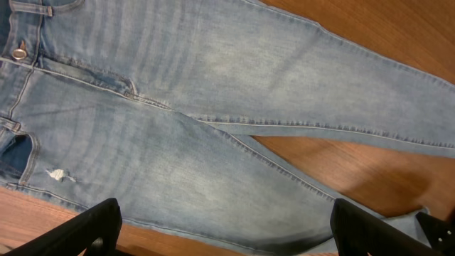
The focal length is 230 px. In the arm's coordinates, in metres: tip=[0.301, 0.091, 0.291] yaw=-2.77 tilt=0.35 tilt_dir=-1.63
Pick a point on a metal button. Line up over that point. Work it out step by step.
Metal button: pixel (19, 52)
Going straight down, the gripper lands at: (200, 124)
Gap right in the image ≈ -0.263 m
Gap up in the image ≈ 0.108 m
Image right, in the arm's axes = (cos(yaw), sin(yaw)) = (cos(-2.77), sin(-2.77)) = (-0.932, -0.363)
Image up, in the arm's axes = (-sin(yaw), cos(yaw)) = (0.363, -0.932)
Move = gap right × image right + gap up × image up = -0.263 × (-0.932, -0.363) + 0.108 × (0.363, -0.932) = (0.284, -0.005) m
New position = tip + move = (0.301, 0.091) + (0.284, -0.005) = (0.585, 0.086) m
Distance to move = √(0.284² + (-0.005)²) = 0.284 m
Lined up before the move (within 0.02 m)? 0.284 ≥ 0.02, so no
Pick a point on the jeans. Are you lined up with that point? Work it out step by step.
Jeans: pixel (143, 89)
Going straight down, the gripper lands at: (200, 124)
Gap right in the image ≈ -0.091 m
Gap up in the image ≈ 0.058 m
Image right, in the arm's axes = (cos(yaw), sin(yaw)) = (cos(-2.77), sin(-2.77)) = (-0.932, -0.363)
Image up, in the arm's axes = (-sin(yaw), cos(yaw)) = (0.363, -0.932)
Move = gap right × image right + gap up × image up = -0.091 × (-0.932, -0.363) + 0.058 × (0.363, -0.932) = (0.106, -0.021) m
New position = tip + move = (0.301, 0.091) + (0.106, -0.021) = (0.407, 0.070) m
Distance to move = √(0.106² + (-0.021)²) = 0.108 m
Lined up (within 0.02 m)? 0.108 ≥ 0.02, so no
